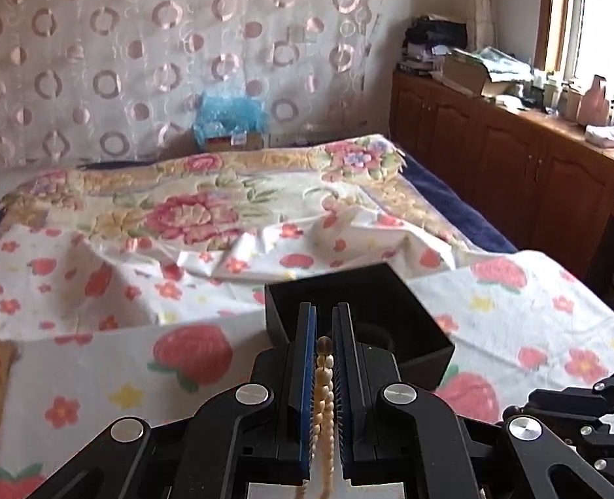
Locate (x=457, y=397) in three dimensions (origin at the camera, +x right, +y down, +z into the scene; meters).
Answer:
(0.135, 0.138, 0.333)

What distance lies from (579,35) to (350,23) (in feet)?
4.139

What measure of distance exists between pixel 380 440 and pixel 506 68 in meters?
1.938

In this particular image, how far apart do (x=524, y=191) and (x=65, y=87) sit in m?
2.229

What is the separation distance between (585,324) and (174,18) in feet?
6.695

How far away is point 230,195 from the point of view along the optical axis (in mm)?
1247

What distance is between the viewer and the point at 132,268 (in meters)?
0.743

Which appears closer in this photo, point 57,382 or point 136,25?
point 57,382

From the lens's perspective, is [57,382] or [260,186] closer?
[57,382]

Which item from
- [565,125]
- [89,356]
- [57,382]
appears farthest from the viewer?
[565,125]

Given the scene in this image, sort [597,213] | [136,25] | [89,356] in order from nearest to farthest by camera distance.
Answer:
1. [89,356]
2. [597,213]
3. [136,25]

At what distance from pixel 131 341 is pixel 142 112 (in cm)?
182.8

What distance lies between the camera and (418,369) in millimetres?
306

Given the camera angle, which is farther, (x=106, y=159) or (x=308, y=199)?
(x=106, y=159)

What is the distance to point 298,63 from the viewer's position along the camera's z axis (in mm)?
2011

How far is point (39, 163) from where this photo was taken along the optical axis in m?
1.792

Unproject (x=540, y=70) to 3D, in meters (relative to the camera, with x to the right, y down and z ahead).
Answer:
(1.166, -0.872, 1.619)

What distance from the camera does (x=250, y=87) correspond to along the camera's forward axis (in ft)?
6.664

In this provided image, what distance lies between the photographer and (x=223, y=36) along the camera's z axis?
1830 millimetres

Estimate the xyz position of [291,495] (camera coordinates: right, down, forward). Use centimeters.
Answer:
(-1.3, 18.3, 25.9)

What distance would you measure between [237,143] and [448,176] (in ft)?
3.582

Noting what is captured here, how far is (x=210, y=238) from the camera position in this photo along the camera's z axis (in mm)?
1045

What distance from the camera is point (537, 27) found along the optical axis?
5.218ft
